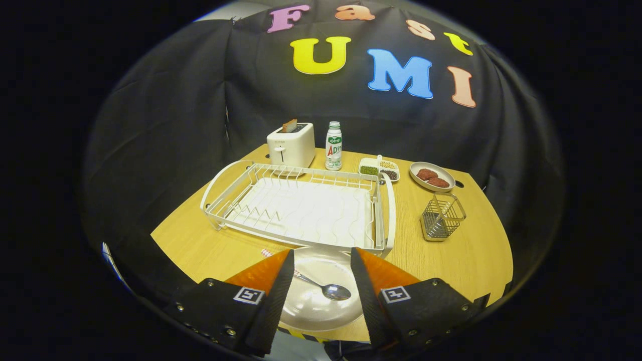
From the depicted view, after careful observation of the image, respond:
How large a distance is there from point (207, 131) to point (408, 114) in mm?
1069

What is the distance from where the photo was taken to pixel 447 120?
0.636 metres

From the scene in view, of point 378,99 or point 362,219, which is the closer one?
point 362,219

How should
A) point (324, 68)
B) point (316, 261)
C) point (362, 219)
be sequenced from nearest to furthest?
point (316, 261) → point (362, 219) → point (324, 68)

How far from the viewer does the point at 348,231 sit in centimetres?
34.0

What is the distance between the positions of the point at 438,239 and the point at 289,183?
1.436 ft

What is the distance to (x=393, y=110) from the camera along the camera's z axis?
677mm

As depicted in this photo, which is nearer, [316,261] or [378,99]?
[316,261]

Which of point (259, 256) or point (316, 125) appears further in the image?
point (316, 125)

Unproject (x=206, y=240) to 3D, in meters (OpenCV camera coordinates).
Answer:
(-0.292, 0.150, 0.305)

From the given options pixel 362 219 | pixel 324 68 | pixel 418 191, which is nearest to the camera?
pixel 362 219

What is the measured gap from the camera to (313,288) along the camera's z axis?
0.222m

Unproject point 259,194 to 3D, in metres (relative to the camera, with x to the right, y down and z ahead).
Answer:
(-0.192, 0.024, 0.449)

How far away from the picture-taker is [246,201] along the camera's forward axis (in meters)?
0.423

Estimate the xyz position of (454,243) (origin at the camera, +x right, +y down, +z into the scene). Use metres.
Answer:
(0.306, 0.155, 0.277)

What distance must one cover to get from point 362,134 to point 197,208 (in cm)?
79.9

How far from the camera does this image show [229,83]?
2.069 ft

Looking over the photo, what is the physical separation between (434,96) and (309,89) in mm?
649

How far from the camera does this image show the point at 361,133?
77.5 centimetres

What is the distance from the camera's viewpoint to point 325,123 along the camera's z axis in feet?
2.513

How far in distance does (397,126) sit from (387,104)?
0.456 feet

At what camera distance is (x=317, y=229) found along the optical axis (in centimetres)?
34.6

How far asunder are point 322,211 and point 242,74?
0.920 metres
